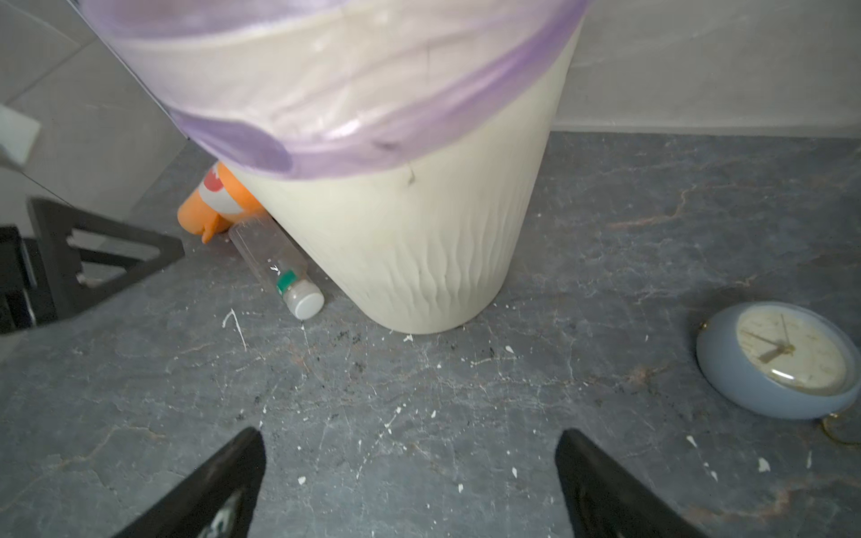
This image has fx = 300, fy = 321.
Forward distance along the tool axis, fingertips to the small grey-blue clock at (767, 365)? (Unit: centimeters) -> 11.3
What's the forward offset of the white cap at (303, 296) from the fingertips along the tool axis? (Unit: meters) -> 0.239
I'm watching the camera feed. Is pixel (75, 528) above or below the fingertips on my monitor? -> below
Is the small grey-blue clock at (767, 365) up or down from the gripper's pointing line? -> down
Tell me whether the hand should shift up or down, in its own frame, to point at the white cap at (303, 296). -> down
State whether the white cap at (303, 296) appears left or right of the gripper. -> left
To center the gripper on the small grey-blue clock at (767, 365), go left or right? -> right
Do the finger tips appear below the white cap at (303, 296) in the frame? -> yes
